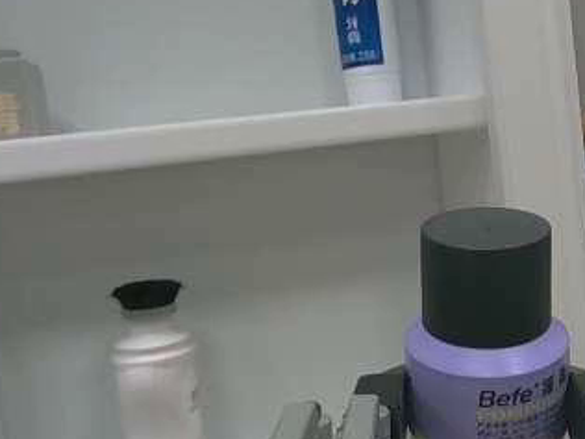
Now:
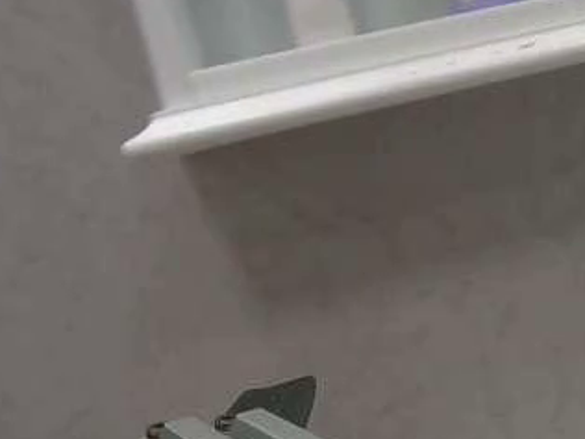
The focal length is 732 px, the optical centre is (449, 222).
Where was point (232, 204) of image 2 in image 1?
out of view
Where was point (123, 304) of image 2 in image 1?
out of view
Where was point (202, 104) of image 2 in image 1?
out of view
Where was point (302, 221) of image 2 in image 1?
out of view
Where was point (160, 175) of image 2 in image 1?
out of view
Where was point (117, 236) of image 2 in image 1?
out of view
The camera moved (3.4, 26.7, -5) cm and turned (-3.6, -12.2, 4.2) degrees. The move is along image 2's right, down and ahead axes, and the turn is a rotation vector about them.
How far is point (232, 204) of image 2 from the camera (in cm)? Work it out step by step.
Match in image 1: out of view, so can't triangulate
Depth by eye ≈ 51.3 cm
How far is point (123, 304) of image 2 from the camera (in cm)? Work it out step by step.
Match in image 1: out of view, so can't triangulate
Depth by eye ≈ 51.2 cm
